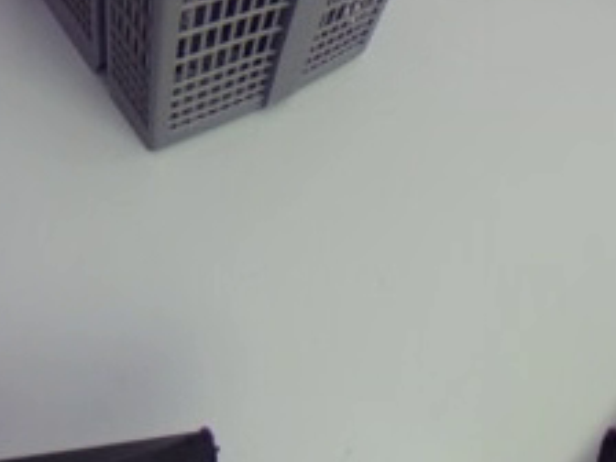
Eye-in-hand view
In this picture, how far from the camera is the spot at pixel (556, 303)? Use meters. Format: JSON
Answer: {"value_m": 0.31}
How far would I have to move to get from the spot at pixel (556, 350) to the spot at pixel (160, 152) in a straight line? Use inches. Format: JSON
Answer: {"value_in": 9}
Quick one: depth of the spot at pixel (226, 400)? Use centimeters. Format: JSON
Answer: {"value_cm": 25}
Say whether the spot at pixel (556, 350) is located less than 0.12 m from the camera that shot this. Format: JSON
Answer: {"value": false}
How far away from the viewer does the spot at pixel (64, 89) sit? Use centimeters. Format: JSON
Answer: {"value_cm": 31}
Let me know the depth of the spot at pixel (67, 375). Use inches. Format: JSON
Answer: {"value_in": 9}
